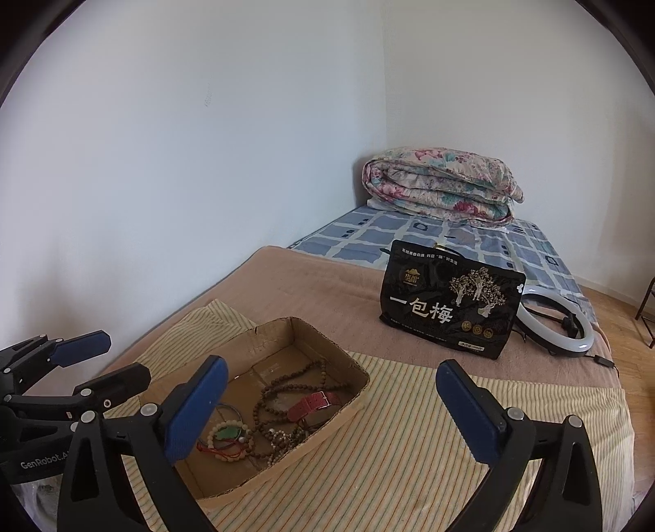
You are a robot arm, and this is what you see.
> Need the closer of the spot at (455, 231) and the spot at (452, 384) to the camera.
Pretty sure it's the spot at (452, 384).
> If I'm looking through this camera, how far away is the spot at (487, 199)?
It's roughly 87.7 cm from the lens.
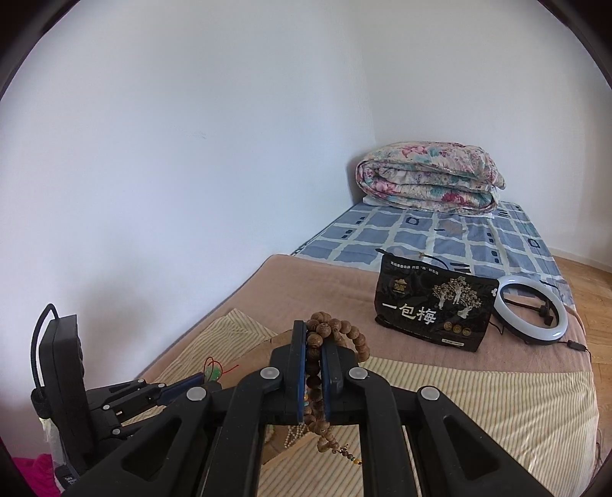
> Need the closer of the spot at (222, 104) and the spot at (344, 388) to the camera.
Pretty sure it's the spot at (344, 388).
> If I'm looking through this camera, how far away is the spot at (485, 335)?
It's roughly 37.4 cm from the lens.
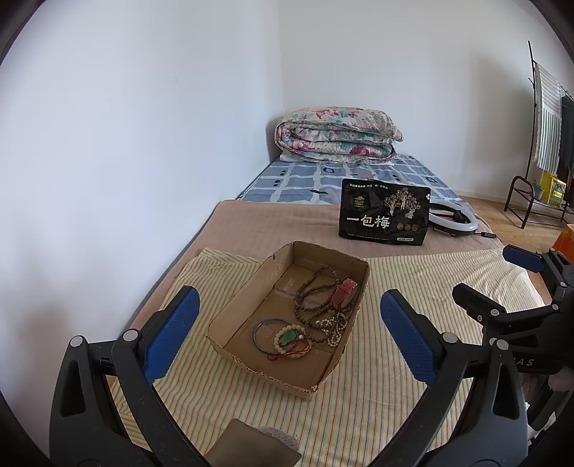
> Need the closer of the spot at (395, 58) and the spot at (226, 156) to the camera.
Pretty sure it's the spot at (226, 156).
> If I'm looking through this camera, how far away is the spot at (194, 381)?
It's roughly 24.7 cm from the lens.
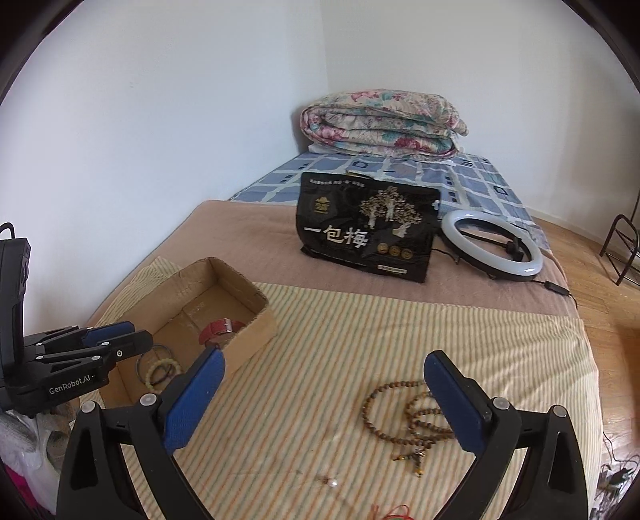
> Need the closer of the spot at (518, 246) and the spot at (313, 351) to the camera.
Pretty sure it's the spot at (313, 351).
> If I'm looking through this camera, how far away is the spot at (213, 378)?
It's roughly 9.4 cm from the lens.
